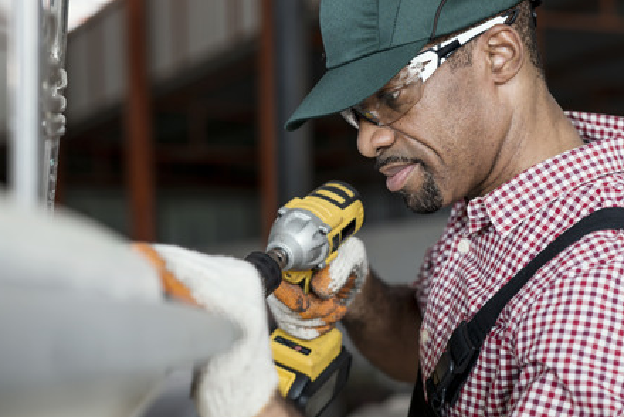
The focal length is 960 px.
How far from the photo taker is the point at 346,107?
1.35 meters

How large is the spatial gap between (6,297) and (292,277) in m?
0.95

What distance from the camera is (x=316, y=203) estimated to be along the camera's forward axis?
1472 mm

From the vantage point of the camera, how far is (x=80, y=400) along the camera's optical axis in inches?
25.5

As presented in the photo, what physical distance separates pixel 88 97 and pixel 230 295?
1525 cm

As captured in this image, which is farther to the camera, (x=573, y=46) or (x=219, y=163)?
(x=219, y=163)

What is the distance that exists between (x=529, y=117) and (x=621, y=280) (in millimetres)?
372

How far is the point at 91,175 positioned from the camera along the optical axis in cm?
1867

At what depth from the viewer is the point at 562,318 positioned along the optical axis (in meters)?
1.17

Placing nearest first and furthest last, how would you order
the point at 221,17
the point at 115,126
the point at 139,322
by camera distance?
1. the point at 139,322
2. the point at 221,17
3. the point at 115,126

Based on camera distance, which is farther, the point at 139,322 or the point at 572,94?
the point at 572,94

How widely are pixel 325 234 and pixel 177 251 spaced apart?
1.81 ft

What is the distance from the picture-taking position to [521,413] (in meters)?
1.15

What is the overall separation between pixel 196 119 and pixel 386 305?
12.2 metres

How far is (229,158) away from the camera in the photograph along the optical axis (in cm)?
1532

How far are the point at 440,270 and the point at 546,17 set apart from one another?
7.45 m

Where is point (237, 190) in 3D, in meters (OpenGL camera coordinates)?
(-1.58, 0.37, -20.36)

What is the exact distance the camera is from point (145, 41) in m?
13.0

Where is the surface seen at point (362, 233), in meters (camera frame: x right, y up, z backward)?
(0.44, -0.22, -8.42)

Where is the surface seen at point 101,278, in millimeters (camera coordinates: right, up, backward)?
(-145, -48, -659)

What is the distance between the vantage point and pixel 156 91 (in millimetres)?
13133

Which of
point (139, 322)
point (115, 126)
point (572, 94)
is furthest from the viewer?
point (115, 126)

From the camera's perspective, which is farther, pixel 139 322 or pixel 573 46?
pixel 573 46
